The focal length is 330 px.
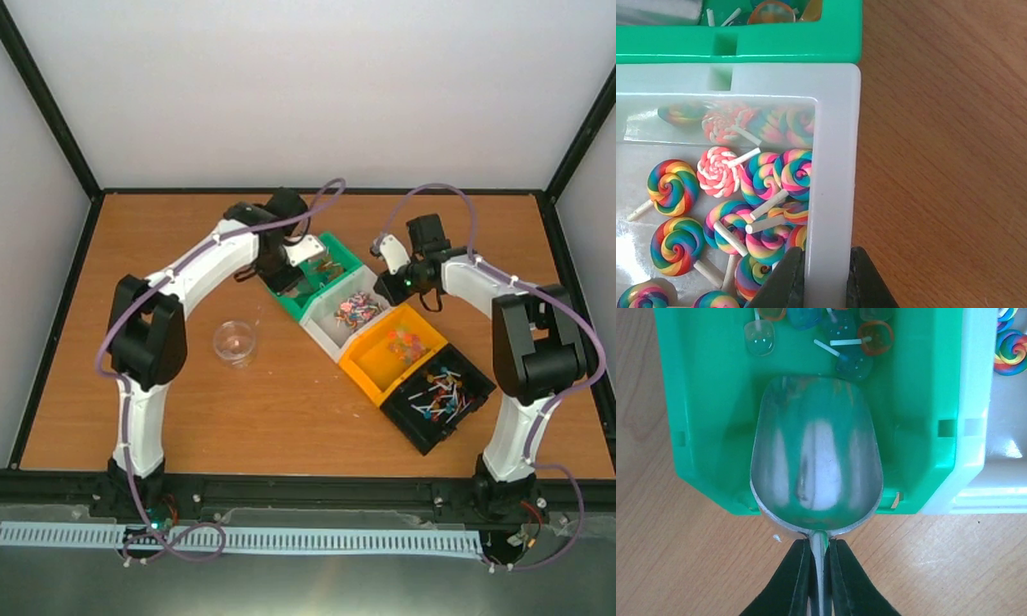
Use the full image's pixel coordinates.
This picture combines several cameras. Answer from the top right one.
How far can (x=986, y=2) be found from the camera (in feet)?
0.511

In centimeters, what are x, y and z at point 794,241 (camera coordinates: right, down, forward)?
(-1.0, 3.4, 12.7)

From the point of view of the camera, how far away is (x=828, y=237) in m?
0.076

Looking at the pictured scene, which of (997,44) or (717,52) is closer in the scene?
(717,52)

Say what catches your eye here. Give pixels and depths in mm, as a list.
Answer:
- white bin [836, 159]: 76 mm

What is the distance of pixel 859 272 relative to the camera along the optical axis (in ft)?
0.245

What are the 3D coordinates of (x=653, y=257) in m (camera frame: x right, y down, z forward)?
(-0.077, 0.047, 0.148)

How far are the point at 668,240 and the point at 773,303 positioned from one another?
0.345 ft

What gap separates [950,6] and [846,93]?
0.115m

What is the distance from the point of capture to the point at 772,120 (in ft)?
0.335

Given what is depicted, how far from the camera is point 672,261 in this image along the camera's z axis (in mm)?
147

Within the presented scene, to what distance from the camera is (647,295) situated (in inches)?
5.75

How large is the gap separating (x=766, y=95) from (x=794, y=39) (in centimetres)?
1.5

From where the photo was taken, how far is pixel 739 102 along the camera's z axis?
0.086 m

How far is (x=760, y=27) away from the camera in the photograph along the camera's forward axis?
0.082 metres

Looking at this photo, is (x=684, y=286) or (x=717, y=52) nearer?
(x=717, y=52)

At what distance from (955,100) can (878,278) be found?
0.352 feet

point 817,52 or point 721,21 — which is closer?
point 817,52
